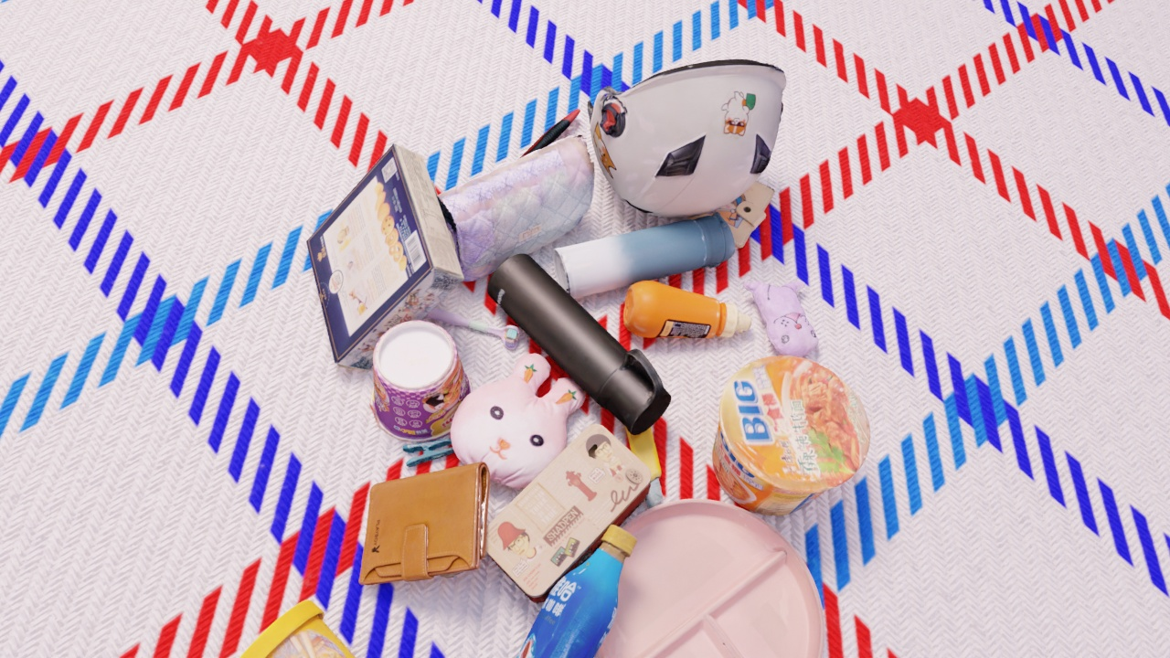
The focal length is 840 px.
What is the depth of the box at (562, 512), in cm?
83.7
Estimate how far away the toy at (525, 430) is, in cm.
89.5
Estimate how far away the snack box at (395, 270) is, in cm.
92.4
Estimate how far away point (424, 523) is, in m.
0.794
